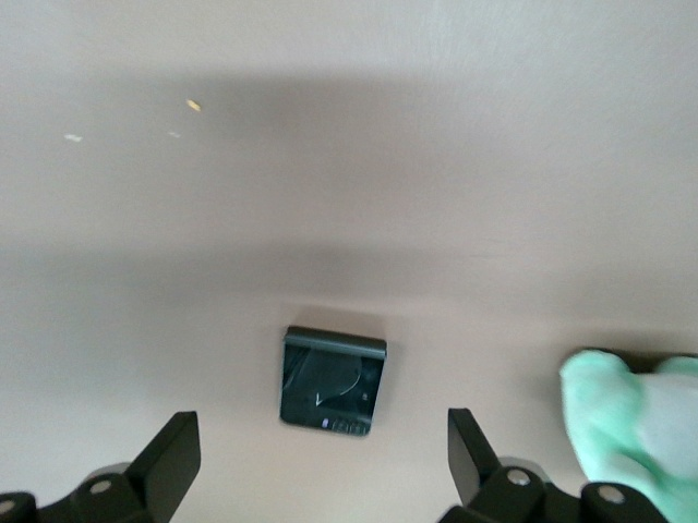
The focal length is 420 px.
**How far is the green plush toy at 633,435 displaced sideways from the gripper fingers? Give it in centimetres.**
right by 16.2

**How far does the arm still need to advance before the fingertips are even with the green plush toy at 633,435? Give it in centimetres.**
5.5

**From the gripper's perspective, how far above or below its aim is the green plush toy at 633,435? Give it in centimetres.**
down by 3.9

